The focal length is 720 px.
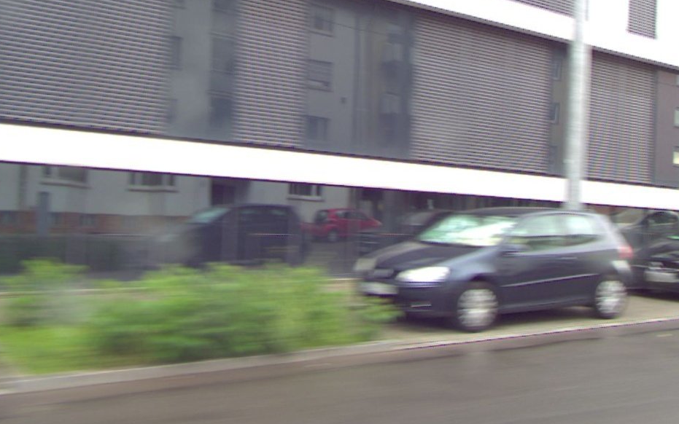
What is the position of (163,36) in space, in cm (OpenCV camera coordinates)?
(-293, -278, 1162)

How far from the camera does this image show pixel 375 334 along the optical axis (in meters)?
7.89

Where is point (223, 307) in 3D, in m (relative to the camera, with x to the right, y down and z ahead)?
(-1.18, 0.92, 7.19)

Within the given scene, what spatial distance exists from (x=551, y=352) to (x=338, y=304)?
7.48 feet

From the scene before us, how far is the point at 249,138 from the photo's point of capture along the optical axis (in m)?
12.6

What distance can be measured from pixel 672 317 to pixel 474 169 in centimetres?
584

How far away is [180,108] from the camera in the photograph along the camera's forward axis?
11868 millimetres

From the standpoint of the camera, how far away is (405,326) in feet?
28.8

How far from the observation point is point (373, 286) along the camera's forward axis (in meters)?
9.10

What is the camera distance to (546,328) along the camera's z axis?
9.17 m

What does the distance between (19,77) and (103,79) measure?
1.30m

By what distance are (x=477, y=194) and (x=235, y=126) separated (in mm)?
6096

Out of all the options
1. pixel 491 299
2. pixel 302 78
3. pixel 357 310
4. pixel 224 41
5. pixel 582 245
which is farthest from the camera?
pixel 302 78

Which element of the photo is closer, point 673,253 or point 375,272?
point 375,272

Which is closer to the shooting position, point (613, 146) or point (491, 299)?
point (491, 299)

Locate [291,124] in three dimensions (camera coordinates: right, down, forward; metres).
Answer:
(-0.90, -1.56, 13.20)

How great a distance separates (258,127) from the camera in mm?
12817

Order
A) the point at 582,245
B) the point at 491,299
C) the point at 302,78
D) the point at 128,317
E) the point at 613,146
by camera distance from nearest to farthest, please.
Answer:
the point at 128,317
the point at 491,299
the point at 582,245
the point at 302,78
the point at 613,146

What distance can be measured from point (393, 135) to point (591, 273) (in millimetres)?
5504

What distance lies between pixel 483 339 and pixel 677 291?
21.6 feet

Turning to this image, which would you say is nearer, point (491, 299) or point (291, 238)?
point (491, 299)

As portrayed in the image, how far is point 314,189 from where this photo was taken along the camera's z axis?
123 feet

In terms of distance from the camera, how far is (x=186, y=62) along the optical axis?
39.0 feet
